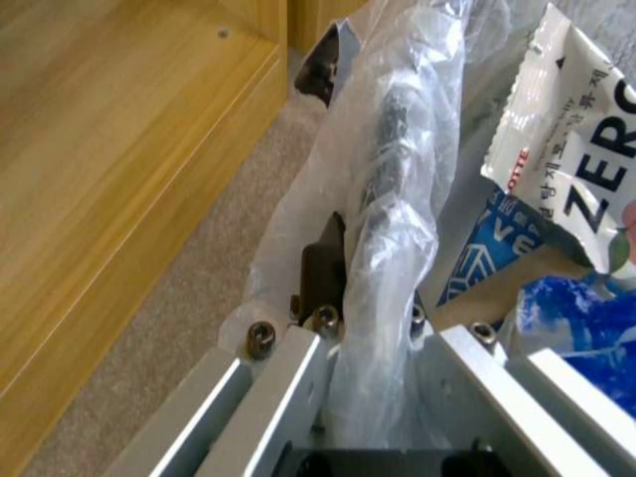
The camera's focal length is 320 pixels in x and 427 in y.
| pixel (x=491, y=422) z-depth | 0.07 metres |
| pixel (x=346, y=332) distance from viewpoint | 0.10 metres |
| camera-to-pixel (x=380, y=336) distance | 0.09 metres |
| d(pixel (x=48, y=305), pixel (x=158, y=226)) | 0.11 metres |
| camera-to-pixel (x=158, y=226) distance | 0.35 metres |
